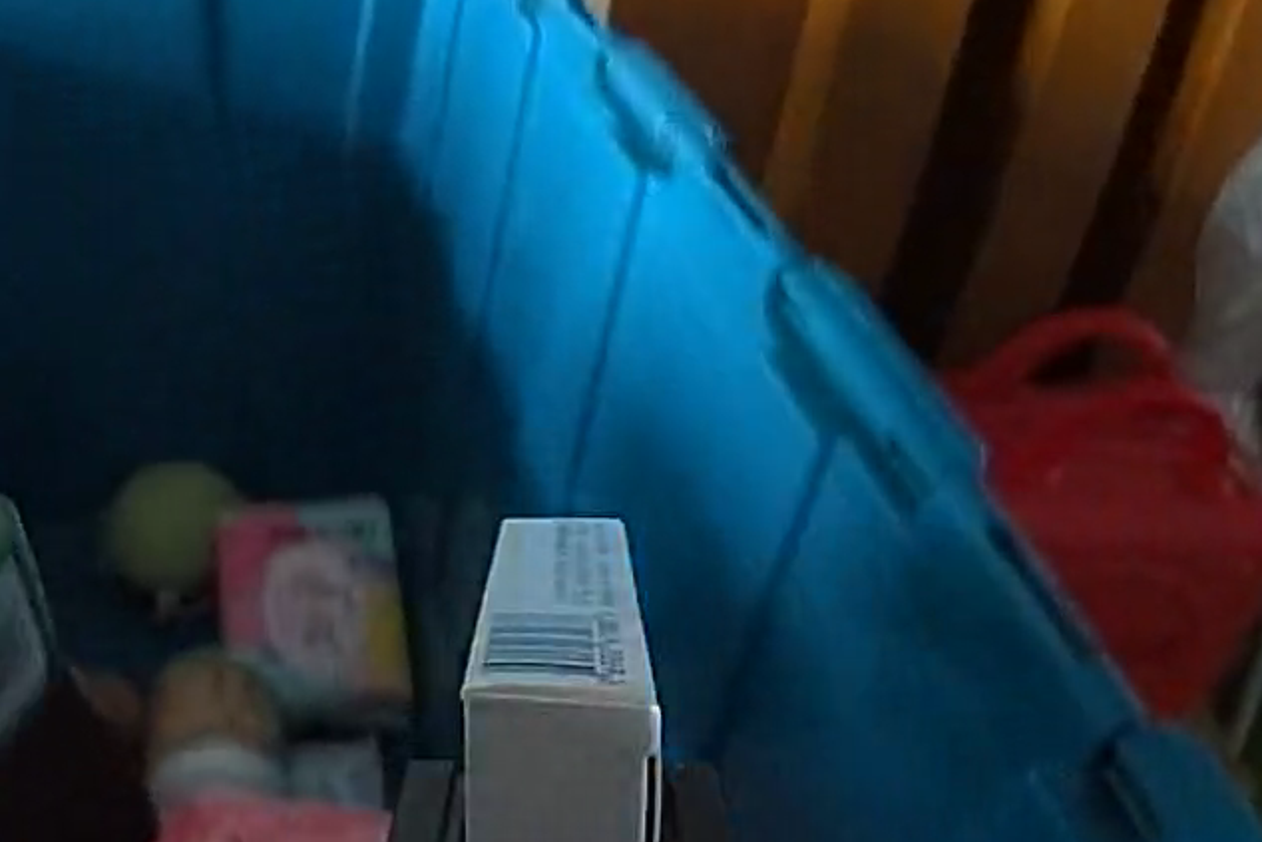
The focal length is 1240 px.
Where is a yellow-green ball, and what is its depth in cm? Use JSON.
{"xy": [170, 516], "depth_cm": 50.5}
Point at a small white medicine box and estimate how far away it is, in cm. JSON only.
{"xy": [558, 715], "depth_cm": 10.4}
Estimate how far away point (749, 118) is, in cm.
68.8
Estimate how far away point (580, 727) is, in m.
0.104
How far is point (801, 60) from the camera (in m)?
0.664
